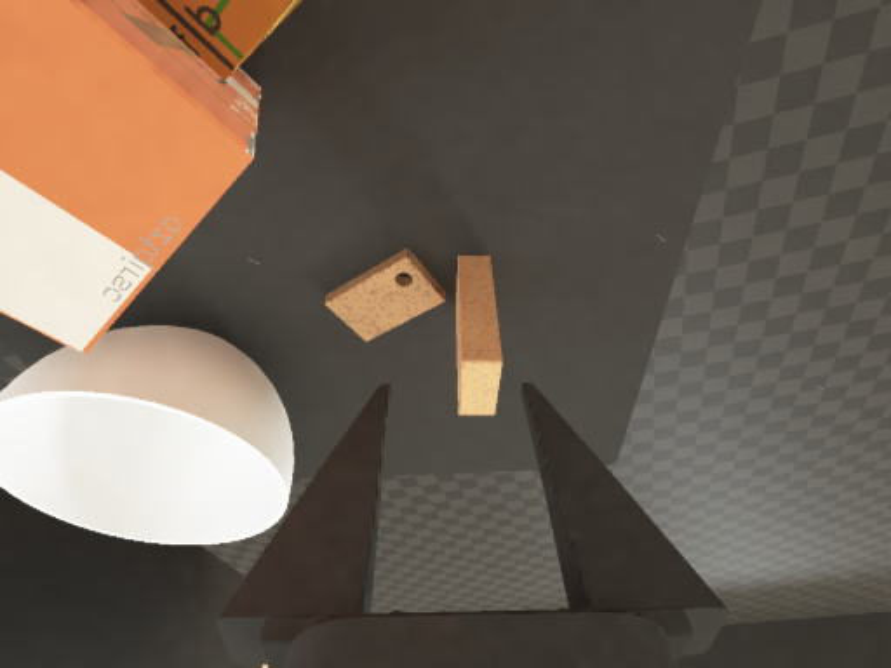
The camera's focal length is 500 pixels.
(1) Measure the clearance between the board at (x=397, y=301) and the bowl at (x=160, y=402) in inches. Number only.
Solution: 2.3
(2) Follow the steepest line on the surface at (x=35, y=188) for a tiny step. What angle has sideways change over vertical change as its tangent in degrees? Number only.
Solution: 66
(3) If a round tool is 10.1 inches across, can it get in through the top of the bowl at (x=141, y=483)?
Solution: no
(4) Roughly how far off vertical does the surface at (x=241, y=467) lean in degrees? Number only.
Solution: 27
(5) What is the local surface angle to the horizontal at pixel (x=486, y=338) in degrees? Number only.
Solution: 90
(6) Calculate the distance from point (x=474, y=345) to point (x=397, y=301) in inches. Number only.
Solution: 3.1
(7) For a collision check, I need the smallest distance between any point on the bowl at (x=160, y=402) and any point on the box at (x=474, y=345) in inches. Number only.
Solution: 4.2
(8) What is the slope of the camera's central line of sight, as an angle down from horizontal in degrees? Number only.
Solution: 46
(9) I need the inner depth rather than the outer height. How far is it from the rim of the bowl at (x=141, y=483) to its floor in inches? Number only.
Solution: 3.1
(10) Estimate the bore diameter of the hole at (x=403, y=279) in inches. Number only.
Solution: 0.4
